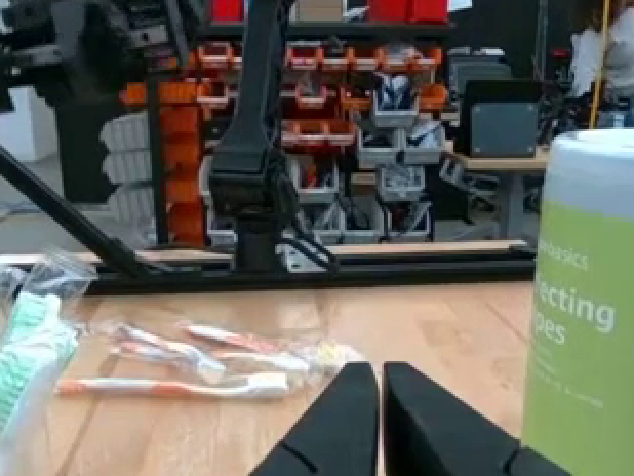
### Can you tell how far the point at x=292, y=101 is from the camera? Tell me briefly.
Somewhere near 7.6 feet.

### From the table seen at x=442, y=353, how far is the point at x=292, y=101? Tell me briefly.
Best guess: 6.1 feet.

### How far does the point at x=179, y=427 sit from the point at x=97, y=234? Tell me briefly.
Close to 1.1 feet.

### Tell me: the table seen at x=442, y=353 or the point at x=436, y=89, which is nearer the camera? Answer in a sentence.
The nearer one is the table seen at x=442, y=353.

### Figure out whether the point at x=234, y=70 or the point at x=577, y=353 is nearer the camera. Tell me briefly.
Looks like the point at x=577, y=353.

